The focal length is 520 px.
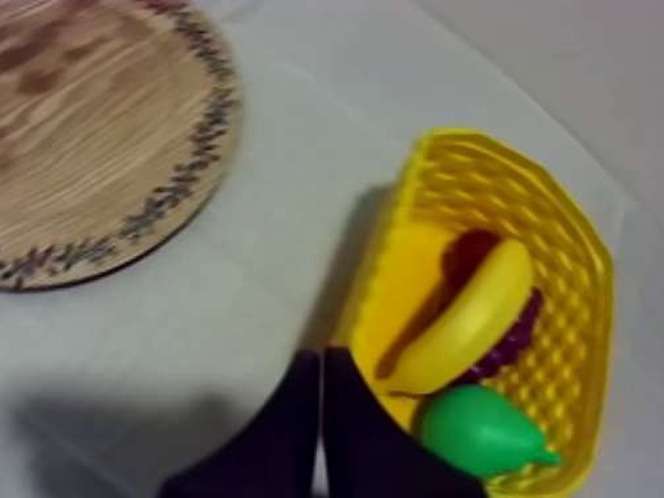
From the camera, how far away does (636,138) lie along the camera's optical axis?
50.8 cm

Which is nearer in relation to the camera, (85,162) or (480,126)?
(85,162)

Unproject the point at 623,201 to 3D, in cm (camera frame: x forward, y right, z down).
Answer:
(53.6, 34.3, -5.6)

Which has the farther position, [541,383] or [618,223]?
[618,223]

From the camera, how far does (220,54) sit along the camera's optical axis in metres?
0.384

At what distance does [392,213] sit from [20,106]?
27.7 cm

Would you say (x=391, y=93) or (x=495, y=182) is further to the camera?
(x=391, y=93)

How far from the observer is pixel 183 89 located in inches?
14.35

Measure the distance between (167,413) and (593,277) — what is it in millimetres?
305

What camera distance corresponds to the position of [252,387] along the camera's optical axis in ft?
1.008

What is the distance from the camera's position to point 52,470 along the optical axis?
0.242 metres

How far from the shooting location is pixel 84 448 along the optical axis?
255 millimetres

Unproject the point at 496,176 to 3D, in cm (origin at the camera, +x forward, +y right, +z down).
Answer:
(34.7, 11.5, -5.1)

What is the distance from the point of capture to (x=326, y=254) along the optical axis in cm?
36.3

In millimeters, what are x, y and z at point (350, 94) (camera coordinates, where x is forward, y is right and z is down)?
(432, 16, -133)

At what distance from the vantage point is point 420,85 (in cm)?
47.3

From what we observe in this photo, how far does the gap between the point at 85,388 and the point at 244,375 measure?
9.9 cm

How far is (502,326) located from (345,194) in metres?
0.156

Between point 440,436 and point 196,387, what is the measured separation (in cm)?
15.3

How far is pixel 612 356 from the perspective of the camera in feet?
1.427

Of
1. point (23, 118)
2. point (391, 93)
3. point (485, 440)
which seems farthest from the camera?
point (391, 93)

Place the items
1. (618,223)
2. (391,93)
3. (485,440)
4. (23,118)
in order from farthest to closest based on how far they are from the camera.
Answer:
(618,223), (391,93), (23,118), (485,440)

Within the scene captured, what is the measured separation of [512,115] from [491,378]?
11.30 inches
